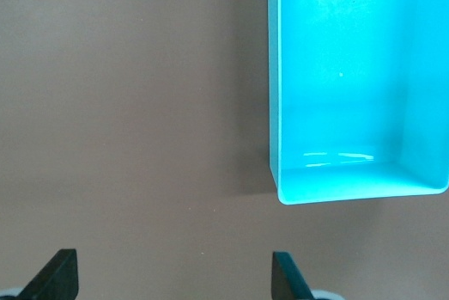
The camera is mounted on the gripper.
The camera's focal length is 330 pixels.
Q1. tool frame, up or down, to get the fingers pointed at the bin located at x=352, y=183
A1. Down.

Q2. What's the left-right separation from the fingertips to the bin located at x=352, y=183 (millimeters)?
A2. Right by 242 mm.

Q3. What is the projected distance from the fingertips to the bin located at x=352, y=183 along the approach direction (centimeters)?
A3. 32.5 cm.

